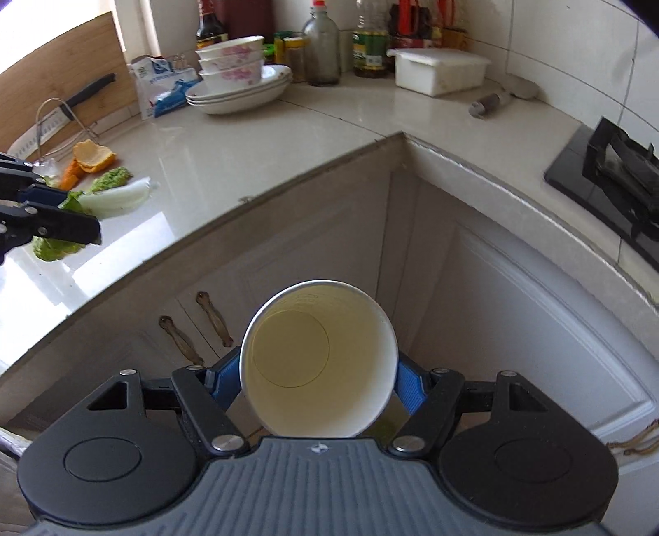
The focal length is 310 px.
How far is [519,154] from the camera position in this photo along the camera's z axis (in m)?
0.312

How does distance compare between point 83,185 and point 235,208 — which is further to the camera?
point 83,185

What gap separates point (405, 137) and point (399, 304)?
0.416m

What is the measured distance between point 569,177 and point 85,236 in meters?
0.473

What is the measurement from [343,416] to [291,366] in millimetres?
30

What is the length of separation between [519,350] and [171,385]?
1.688ft

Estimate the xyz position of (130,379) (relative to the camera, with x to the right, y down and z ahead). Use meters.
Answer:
(-0.059, 0.030, 0.078)

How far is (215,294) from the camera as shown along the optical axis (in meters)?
0.391

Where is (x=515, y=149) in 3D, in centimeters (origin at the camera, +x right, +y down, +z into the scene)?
(26.0, -17.9, 32.1)

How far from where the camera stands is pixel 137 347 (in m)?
0.344

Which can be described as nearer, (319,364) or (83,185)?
(319,364)

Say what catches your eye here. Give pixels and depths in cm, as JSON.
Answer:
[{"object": "white cupboard doors", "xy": [474, 289], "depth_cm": 45.5}, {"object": "cup", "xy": [319, 359], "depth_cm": 12.7}]

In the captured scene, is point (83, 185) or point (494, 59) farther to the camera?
point (494, 59)

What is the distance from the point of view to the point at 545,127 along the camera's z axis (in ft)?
1.279

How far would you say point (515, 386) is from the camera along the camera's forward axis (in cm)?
7.7

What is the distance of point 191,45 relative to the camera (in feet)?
1.676

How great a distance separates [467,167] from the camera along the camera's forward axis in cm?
30.1

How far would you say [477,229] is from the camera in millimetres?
389
